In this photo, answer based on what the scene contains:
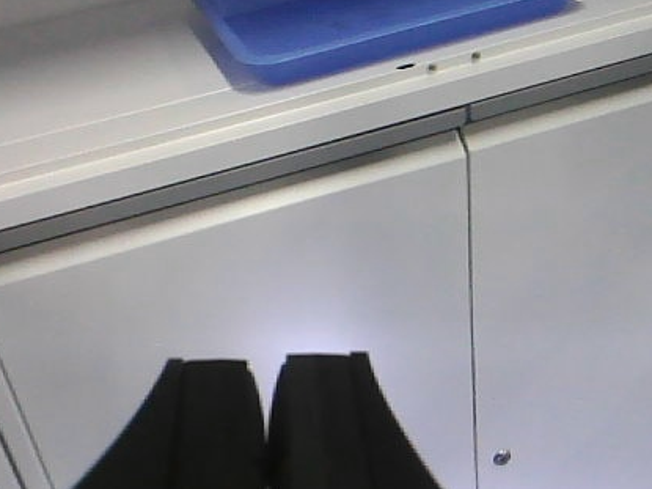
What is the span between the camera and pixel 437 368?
0.76 metres

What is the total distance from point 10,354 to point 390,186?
13.16 inches

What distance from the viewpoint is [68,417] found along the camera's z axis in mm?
642

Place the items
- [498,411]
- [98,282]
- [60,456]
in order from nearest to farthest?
1. [98,282]
2. [60,456]
3. [498,411]

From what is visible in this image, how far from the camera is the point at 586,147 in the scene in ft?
2.26

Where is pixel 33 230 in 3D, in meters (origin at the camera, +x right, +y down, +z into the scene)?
(-0.219, -0.010, 0.567)

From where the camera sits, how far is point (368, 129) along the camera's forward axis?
619mm

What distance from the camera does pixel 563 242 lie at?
737 millimetres

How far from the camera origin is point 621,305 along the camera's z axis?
0.80 metres

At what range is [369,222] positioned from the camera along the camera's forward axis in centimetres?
65.5

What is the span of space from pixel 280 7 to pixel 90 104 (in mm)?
253

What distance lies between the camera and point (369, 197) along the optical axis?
64.3 centimetres

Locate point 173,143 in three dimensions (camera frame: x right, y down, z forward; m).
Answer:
(-0.116, -0.077, 0.583)

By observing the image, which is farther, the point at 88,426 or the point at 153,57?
the point at 153,57

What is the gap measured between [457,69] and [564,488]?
1.753ft

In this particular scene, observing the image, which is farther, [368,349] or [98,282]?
[368,349]

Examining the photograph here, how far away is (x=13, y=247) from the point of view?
571 mm

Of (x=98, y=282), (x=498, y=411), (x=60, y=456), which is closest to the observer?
(x=98, y=282)

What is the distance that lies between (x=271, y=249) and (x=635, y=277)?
0.38 m

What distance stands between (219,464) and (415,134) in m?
0.56

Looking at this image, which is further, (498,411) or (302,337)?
(498,411)

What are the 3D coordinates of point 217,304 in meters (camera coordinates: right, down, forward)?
(-0.090, 0.050, 0.642)

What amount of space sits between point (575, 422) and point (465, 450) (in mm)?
132
